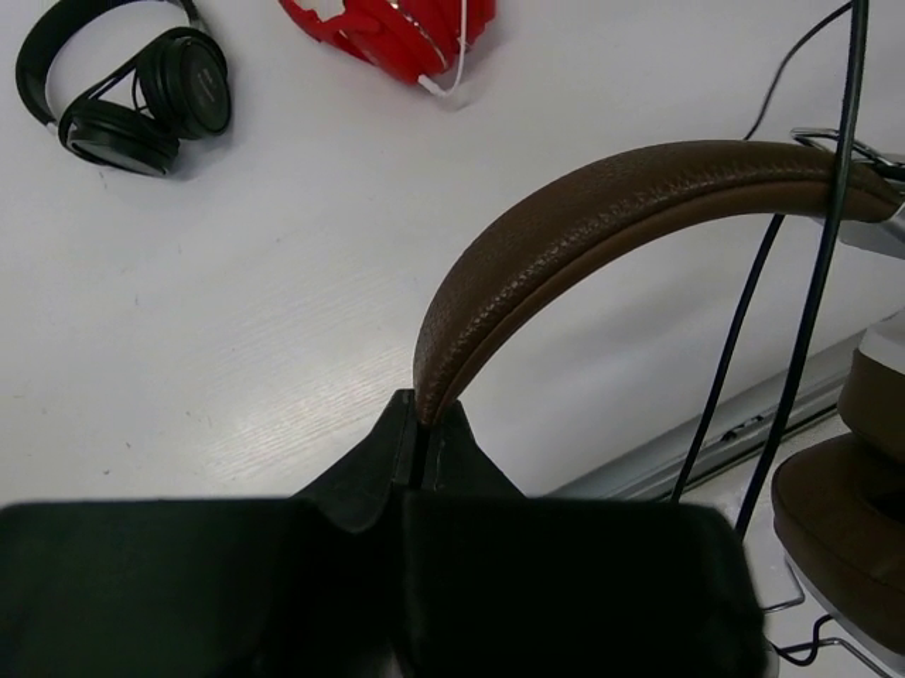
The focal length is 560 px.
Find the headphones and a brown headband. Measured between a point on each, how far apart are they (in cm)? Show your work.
Headphones: at (180, 69), depth ≈ 37.3 cm
Brown headband: at (639, 197), depth ≈ 10.5 cm
Difference across the image ≈ 27.1 cm
Depth difference = 37.3 − 10.5 = 26.8 cm
Total distance = √(difference across the image² + depth difference²) = √(27.1² + 26.8²) = 38.1 cm
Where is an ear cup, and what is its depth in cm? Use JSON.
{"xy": [105, 133], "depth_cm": 37.3}
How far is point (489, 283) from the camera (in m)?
0.112
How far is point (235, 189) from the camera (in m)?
0.432
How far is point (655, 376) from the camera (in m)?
0.409
